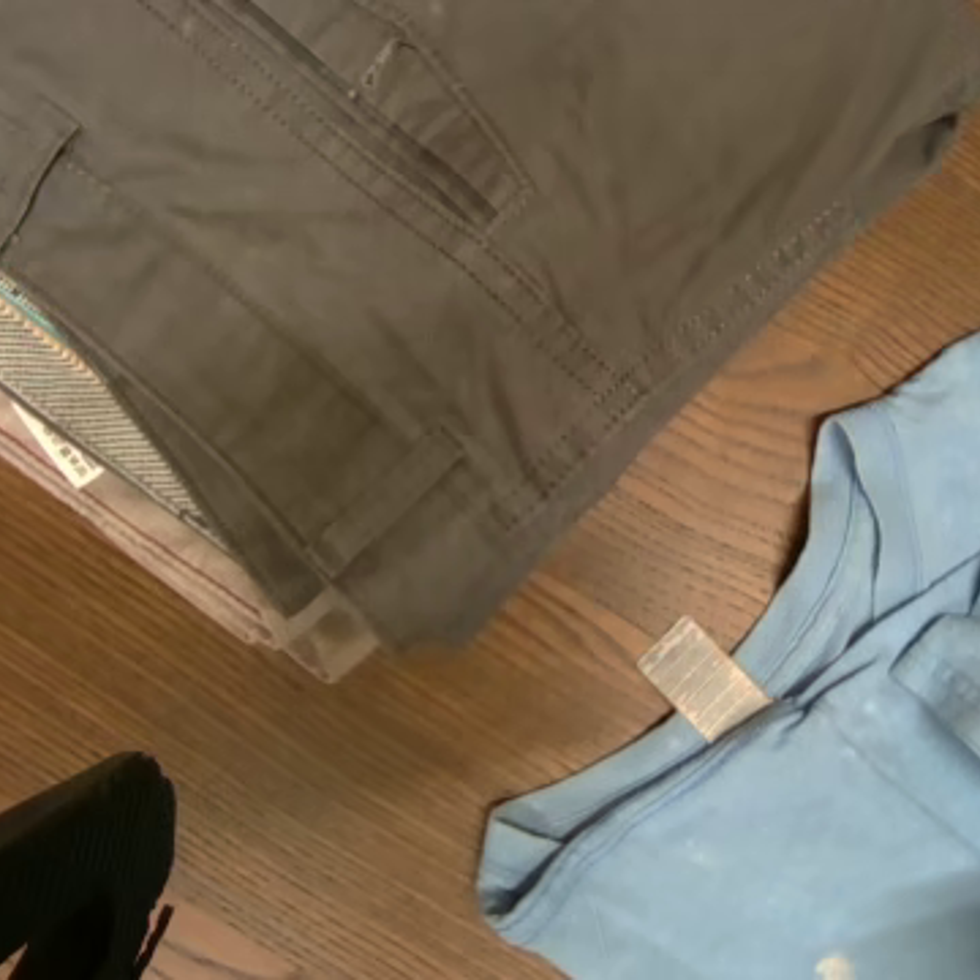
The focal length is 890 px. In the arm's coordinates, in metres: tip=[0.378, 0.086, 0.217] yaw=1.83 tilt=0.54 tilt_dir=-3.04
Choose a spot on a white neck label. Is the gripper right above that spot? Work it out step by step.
White neck label: pixel (695, 676)
Going straight down, the gripper lands at: (534, 630)
Gap right in the picture ≈ 0.059 m
Gap up in the picture ≈ -0.017 m
Picture right, in the arm's axes = (cos(yaw), sin(yaw)) = (cos(1.83), sin(1.83)) = (-0.256, 0.967)
Picture up, in the arm's axes = (-sin(yaw), cos(yaw)) = (-0.967, -0.256)
Move = gap right × picture right + gap up × picture up = 0.059 × (-0.256, 0.967) + (-0.017) × (-0.967, -0.256) = (0.001, 0.061) m
Target = tip + move = (0.378, 0.086) + (0.001, 0.061) = (0.379, 0.147) m
Distance to move = √(0.001² + 0.061²) = 0.061 m
Lined up (within 0.02 m)? 0.061 ≥ 0.02, so no
